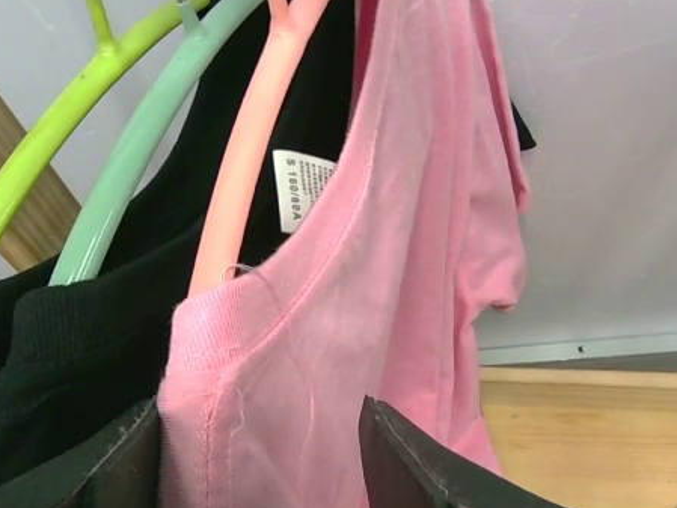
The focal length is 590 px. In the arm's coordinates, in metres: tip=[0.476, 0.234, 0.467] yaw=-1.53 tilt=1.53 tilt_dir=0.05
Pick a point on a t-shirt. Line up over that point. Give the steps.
T-shirt: at (260, 379)
Spot straight below the gripper: (262, 412)
Gap right in the image ≈ 0.002 m
Gap up in the image ≈ 0.002 m
Image right, in the arm's axes = (cos(yaw), sin(yaw)) = (cos(-1.53), sin(-1.53)) = (0.041, -0.999)
Image up, in the arm's axes = (-sin(yaw), cos(yaw)) = (0.999, 0.041)
Move = gap right × image right + gap up × image up = 0.002 × (0.041, -0.999) + 0.002 × (0.999, 0.041) = (0.002, -0.002) m
Target = tip + move = (0.476, 0.234) + (0.002, -0.002) = (0.478, 0.232) m
Distance to move = √(0.002² + (-0.002)²) = 0.003 m
Already lined up (within 0.02 m)? 0.003 < 0.02, so yes
